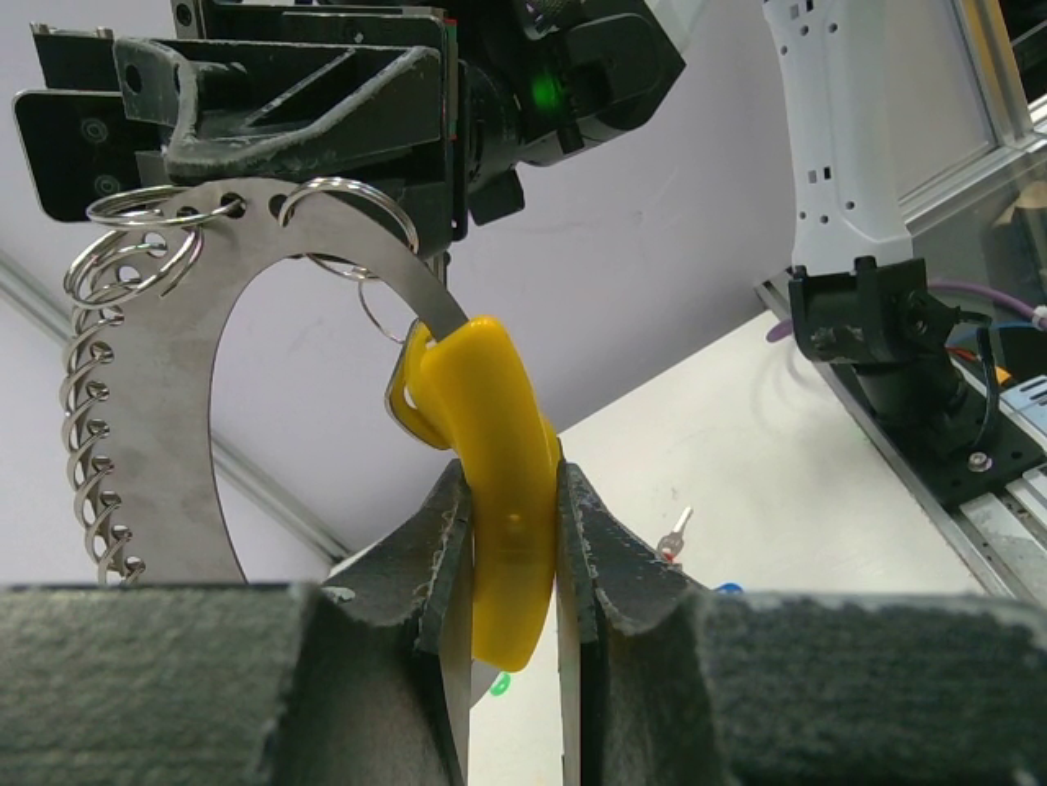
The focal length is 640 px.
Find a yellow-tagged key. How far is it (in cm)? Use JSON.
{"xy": [467, 383], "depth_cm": 11.7}
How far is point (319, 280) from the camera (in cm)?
76.5
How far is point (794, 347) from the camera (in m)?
0.648
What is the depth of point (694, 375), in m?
0.725
